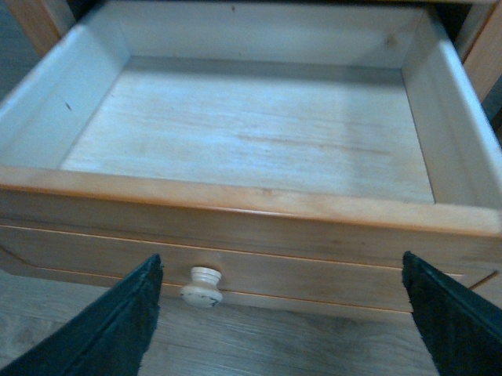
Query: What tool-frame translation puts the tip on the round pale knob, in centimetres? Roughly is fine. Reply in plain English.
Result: Estimate: 4 cm left, 7 cm down and 5 cm forward.
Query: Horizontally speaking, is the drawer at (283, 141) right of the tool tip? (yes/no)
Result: yes
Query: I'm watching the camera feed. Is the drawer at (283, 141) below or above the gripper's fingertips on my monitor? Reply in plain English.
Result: The drawer at (283, 141) appears above the gripper's fingertips in the photo.
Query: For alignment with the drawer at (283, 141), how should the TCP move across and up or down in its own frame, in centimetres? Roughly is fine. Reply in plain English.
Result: To line the gripper up with the drawer at (283, 141) in its own frame, it should move 2 cm right and 4 cm down.
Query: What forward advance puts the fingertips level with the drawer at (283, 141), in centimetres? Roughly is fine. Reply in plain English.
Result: 21 cm or so.
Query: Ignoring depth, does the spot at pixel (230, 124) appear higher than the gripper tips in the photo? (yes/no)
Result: Yes.
